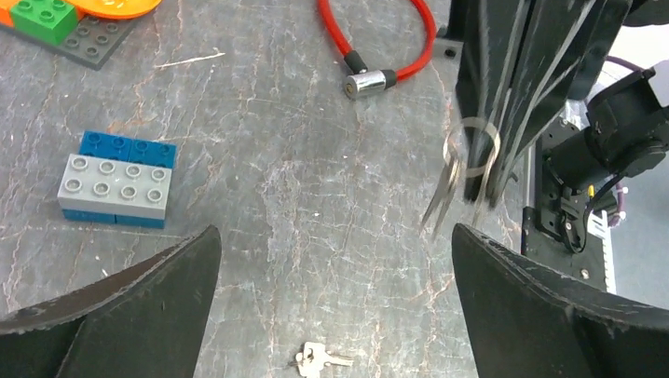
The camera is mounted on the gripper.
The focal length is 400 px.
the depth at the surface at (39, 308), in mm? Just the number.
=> 81
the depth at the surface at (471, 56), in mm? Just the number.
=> 180
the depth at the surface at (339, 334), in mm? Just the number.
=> 319
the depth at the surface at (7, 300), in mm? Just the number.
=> 252
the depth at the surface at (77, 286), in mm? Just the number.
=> 269
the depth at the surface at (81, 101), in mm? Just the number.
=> 325
